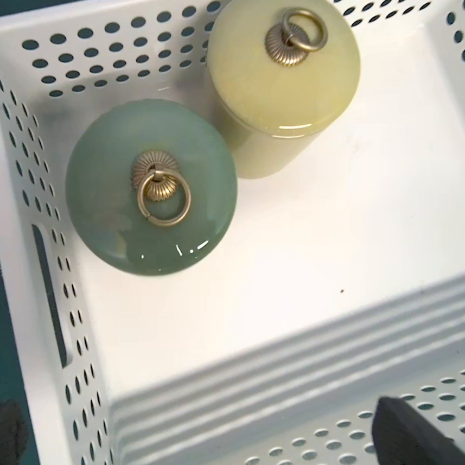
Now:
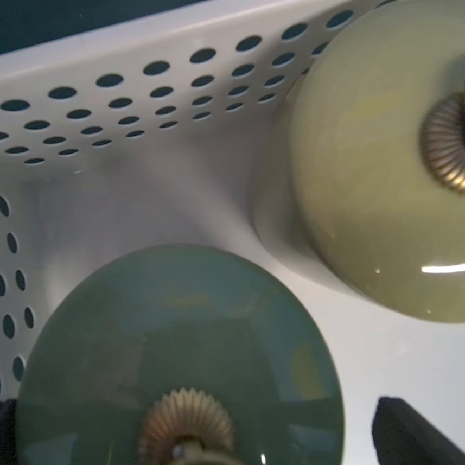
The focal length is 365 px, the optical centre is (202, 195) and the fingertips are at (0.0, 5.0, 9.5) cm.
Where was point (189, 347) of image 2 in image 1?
[154, 135]
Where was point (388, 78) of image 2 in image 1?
[251, 17]
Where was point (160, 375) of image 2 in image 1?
[140, 147]
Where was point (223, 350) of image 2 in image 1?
[175, 137]
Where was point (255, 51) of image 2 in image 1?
[193, 17]
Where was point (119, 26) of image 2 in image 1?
out of view
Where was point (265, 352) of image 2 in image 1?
[196, 142]
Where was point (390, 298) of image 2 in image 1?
[257, 119]
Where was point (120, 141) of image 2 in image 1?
[112, 84]
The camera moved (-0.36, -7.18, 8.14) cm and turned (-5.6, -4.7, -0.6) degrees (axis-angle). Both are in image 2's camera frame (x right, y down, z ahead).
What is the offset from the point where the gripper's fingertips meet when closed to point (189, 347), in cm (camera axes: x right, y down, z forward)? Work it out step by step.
Match in image 1: (154, 135)
Lens distortion: small
Corrected for the turn = (154, 135) rotated by (5.6, 4.7, 0.6) degrees = (184, 98)
Shift in y = 98 - 347 = -249 px
Pixels from centre = 98 - 195 = -97 px
Depth = (focal length * move down - pixels from centre * move ahead) / shift = (365 * (-7.18) - (-97) * 8.14) / (-249) = (-2620.7 - (-789.58)) / (-249) = -1831.12 / (-249) = 7.4 cm
Right of the camera ≈ -0.3 cm
Down from the camera ≈ 2.9 cm
From the fingertips = (right, down, depth) - fingertips = (-0.3, 2.9, 7.4) - (0.0, 5.0, 9.5) = (-0.3, -2.1, -2.1) cm
If I closed now, would that point be between the fingertips? no
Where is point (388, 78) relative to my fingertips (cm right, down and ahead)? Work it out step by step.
Match in image 1: (251, 17)
Lens distortion: small, but non-square pixels can throw off triangulation
Estimated depth ≈ 8.5 cm
Right of the camera = (x - centre x) * depth / focal length = (388 - 202) * 8.5 / 365 = 4.3 cm
Down from the camera = (y - centre y) * depth / focal length = (78 - 195) * 8.5 / 365 = -2.7 cm
From the fingertips = (right, down, depth) - fingertips = (4.3, -2.7, 8.5) - (0.0, 5.0, 9.5) = (4.3, -7.7, -1.0) cm
If I closed now, would that point be between the fingertips? no
